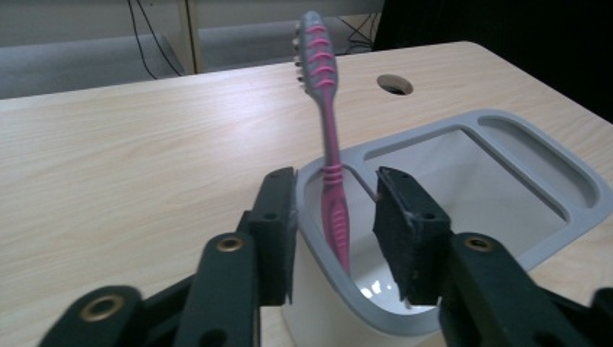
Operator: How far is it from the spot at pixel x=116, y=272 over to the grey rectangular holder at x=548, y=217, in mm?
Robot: ~247 mm
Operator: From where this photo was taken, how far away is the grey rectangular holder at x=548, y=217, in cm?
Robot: ~15 cm
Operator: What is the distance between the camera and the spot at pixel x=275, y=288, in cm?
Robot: ~8 cm
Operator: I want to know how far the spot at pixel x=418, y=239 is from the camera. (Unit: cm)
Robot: ~7 cm
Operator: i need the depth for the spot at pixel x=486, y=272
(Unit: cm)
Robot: ~6 cm
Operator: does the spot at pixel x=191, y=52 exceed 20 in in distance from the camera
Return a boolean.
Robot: true
